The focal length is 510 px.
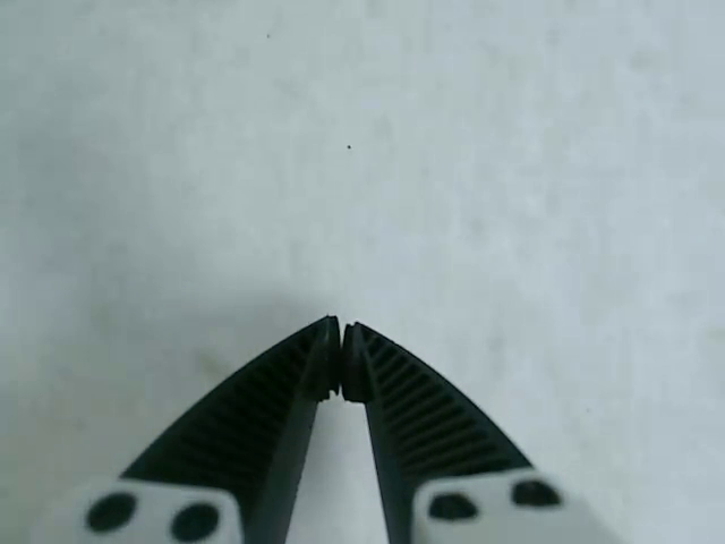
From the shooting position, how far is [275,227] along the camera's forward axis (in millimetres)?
159

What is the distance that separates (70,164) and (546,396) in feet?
0.528

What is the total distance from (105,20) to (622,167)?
0.554 feet

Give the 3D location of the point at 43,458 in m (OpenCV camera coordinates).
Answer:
(-0.091, 0.056, 0.149)

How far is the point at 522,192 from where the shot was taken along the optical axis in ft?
0.526

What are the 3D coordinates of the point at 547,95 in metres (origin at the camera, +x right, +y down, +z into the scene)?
(0.061, -0.054, 0.164)

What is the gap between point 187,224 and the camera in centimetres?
15.9

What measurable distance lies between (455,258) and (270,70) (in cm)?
8.4

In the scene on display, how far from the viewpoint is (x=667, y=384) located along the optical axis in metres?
0.153

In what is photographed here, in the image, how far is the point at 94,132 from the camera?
16.1cm

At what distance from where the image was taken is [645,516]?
0.484 ft

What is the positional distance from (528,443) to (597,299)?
0.048 meters

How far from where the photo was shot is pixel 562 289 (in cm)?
15.6

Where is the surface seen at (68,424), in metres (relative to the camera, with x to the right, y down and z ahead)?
(-0.084, 0.047, 0.151)

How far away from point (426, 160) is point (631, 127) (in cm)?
6.6

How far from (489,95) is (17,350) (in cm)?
16.4

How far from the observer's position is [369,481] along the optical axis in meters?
0.146

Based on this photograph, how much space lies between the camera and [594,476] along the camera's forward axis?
14.9cm
